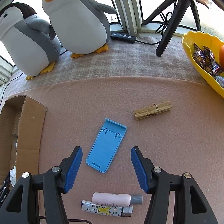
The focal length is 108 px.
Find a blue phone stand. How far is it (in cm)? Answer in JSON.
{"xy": [106, 147], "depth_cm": 15.4}
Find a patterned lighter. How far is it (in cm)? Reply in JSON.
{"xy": [104, 209], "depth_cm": 12.1}
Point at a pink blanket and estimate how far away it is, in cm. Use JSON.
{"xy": [167, 139], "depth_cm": 13.6}
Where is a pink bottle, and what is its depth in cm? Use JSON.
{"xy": [114, 199], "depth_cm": 11.7}
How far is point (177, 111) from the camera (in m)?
0.141
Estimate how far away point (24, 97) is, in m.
0.165
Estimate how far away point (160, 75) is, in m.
0.167
